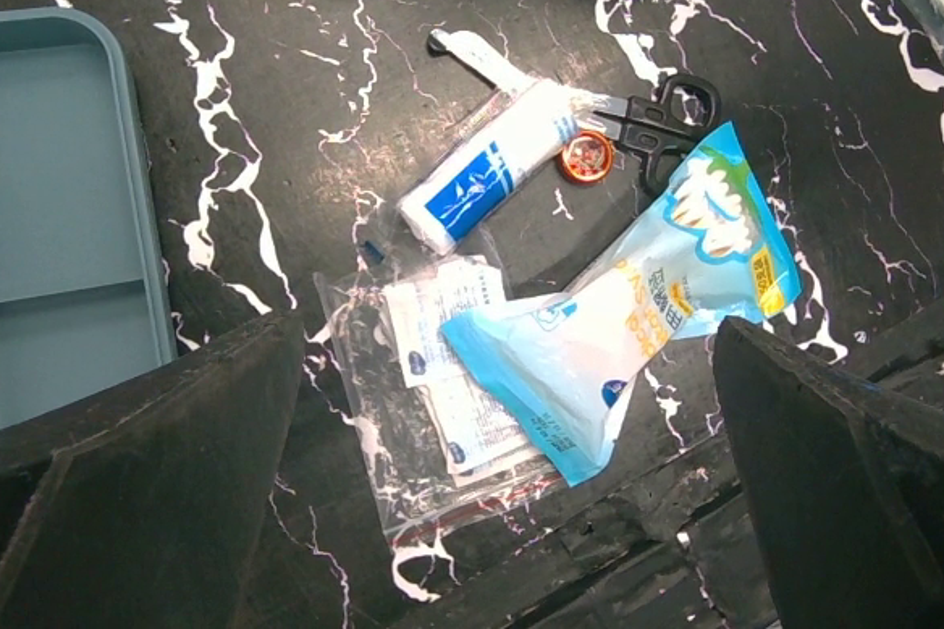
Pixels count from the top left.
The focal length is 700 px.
1. Left of the end effector or right of it, where's the blue pouch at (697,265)?
Options: right | left
right
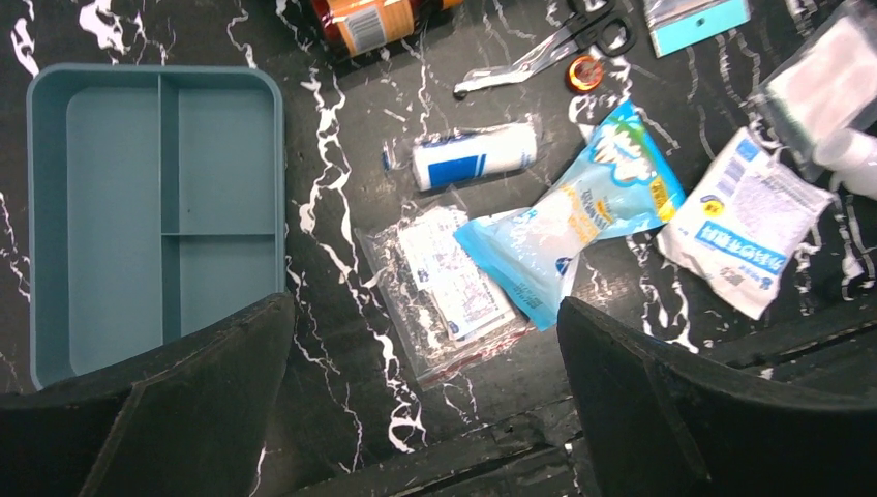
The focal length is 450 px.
2. Left of the end effector or right of it, where's the blue pouch at (616,196)?
Options: left | right
right
